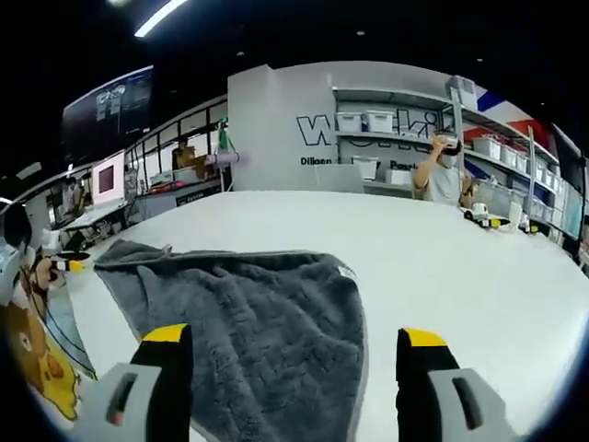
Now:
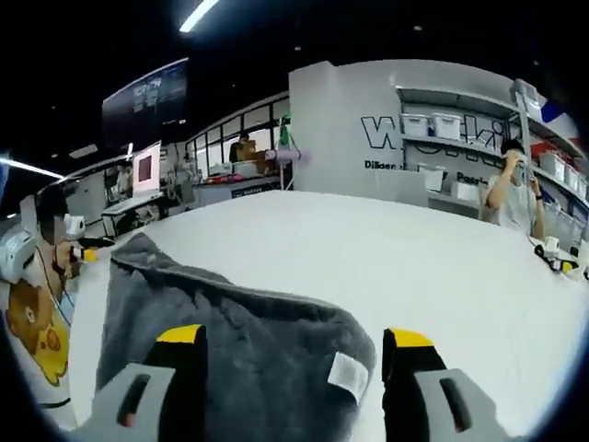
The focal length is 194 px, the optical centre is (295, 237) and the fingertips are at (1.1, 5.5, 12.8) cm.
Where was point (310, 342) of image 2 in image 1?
[314, 275]
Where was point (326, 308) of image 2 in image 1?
[316, 254]
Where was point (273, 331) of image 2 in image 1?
[286, 279]
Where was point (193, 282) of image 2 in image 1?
[208, 259]
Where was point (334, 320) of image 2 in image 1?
[325, 259]
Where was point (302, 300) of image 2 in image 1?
[299, 253]
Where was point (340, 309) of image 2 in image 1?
[326, 253]
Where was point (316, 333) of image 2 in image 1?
[316, 269]
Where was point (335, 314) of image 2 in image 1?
[324, 256]
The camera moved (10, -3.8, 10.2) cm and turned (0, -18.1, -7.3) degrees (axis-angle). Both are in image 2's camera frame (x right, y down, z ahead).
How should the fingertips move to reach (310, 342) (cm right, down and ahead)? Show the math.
Same point in image 1: (314, 275)
Lens distortion: significant, but it mostly cancels in the depth
Corrected for the turn = (314, 275) rotated by (0, 18.1, 7.3) degrees = (374, 285)
Shift in x = 374 - 310 = 64 px
Pixels from centre = 374 - 295 = 79 px
Depth = (focal length · move right - pixels from centre · move ahead) / shift = (194 · 10 - 79 · 10.2) / 64 = (1940 - 805.8) / 64 = 1134.2 / 64 = 17.7 cm
Right of the camera ≈ 1.5 cm
Down from the camera ≈ 10.7 cm
Offset = (right, down, depth) - fingertips = (1.5, 10.7, 17.7) - (1.1, 5.5, 12.8) = (0.4, 5.2, 4.9) cm
Between the fingers? no
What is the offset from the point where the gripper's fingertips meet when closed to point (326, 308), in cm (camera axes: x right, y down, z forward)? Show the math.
Same point in image 1: (316, 254)
Lens distortion: small
Corrected for the turn = (316, 254) rotated by (0, 18.1, 7.3) degrees = (380, 262)
Shift in x = 380 - 326 = 54 px
Pixels from centre = 380 - 295 = 85 px
Depth = (focal length · move right - pixels from centre · move ahead) / shift = (194 · 10 - 85 · 10.2) / 54 = (1940 - 867) / 54 = 1073 / 54 = 19.9 cm
Right of the camera ≈ 3.3 cm
Down from the camera ≈ 7.7 cm
Offset = (right, down, depth) - fingertips = (3.3, 7.7, 19.9) - (1.1, 5.5, 12.8) = (2.2, 2.2, 7.1) cm
Between the fingers? no
